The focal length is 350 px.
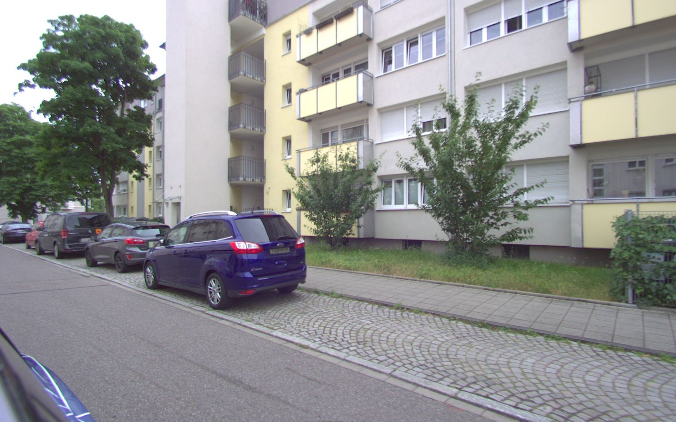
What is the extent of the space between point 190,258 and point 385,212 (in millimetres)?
9220

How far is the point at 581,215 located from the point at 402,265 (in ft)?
16.3

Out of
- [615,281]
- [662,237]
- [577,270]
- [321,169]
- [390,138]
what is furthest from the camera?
[390,138]

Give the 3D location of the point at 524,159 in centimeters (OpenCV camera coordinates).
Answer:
(599, -154, 1095)

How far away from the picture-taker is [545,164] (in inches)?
432

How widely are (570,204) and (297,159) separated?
11.9 metres

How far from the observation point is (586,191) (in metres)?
10.0

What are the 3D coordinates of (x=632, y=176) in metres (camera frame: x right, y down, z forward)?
(8.55, -0.92, 10.02)

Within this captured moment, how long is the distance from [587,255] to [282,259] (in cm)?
917

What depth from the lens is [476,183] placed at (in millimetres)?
10305

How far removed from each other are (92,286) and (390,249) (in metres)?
10.1

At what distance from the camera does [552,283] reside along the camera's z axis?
22.8 ft

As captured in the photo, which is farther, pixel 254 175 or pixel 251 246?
pixel 254 175

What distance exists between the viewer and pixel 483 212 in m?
10.2

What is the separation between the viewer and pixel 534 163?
11.2m

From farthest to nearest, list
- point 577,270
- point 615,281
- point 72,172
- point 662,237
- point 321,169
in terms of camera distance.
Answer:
1. point 72,172
2. point 321,169
3. point 577,270
4. point 615,281
5. point 662,237

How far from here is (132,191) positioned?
3995 centimetres

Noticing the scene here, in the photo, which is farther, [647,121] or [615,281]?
[647,121]

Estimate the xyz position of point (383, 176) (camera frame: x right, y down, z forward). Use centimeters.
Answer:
(210, -134, 1448)

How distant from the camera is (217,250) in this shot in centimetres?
592

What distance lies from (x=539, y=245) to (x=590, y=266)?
1.37 m

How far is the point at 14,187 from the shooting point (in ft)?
148

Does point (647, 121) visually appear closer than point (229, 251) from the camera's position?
No
